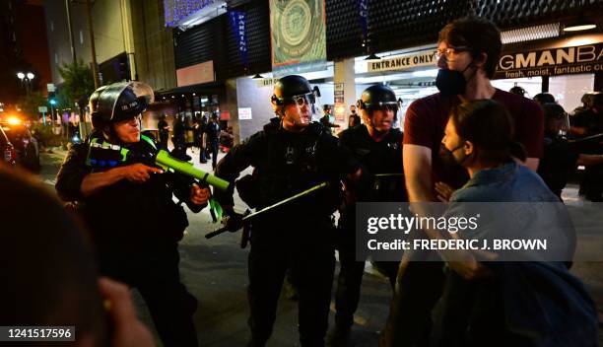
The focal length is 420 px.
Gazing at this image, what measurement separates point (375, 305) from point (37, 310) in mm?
3824

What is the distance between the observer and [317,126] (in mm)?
3039

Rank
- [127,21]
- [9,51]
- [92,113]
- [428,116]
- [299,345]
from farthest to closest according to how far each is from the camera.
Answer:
[9,51], [127,21], [299,345], [92,113], [428,116]

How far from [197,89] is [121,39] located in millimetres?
13043

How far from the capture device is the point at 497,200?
1681 mm

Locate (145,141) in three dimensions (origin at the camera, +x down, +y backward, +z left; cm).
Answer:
(-21, -285, 105)

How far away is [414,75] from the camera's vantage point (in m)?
15.9

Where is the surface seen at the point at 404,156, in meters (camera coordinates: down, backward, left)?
(-0.09, -2.30, -0.56)

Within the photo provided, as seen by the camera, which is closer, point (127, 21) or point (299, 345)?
point (299, 345)

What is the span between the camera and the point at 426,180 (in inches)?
86.3

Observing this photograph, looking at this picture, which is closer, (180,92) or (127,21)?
(180,92)

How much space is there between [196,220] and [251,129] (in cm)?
1180

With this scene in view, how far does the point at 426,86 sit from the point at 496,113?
65.6 feet

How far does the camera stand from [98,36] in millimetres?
35719

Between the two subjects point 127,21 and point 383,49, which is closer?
point 383,49

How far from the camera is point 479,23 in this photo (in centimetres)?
211

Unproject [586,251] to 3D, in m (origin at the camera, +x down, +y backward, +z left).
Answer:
(0.96, -5.21, -3.50)

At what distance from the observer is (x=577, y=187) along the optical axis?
9031mm

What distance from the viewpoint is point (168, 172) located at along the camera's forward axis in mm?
2764

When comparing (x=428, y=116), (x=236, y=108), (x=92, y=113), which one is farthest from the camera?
(x=236, y=108)

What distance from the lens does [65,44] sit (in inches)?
1889

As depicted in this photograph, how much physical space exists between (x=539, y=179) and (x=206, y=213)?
7.25 metres

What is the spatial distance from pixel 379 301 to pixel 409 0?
30.7 feet
